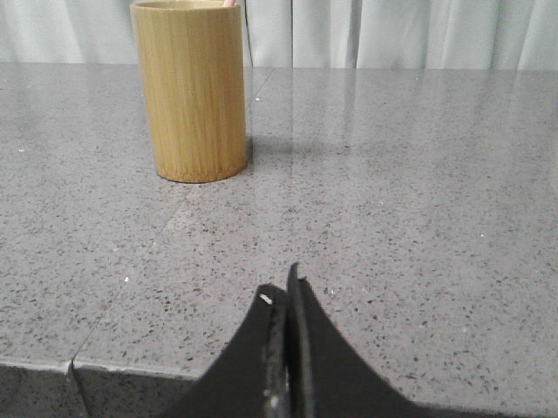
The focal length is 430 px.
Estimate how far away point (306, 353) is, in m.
0.079
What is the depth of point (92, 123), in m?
0.492
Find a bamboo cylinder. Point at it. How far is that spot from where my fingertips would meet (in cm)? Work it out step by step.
Where the fingertips would meet: pixel (287, 316), depth ≈ 11.7 cm
Bamboo cylinder: pixel (188, 41), depth ≈ 29.8 cm
Ahead = object depth - fingertip depth = 29.8 - 11.7 = 18.1 cm
Right of the fingertips ≈ -6.3 cm
Down from the fingertips ≈ -14.1 cm
Total distance = √(ahead² + right² + down²) = √(18.1² + (-6.3)² + (-14.1)²) = 23.8 cm
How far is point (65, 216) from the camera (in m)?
0.309
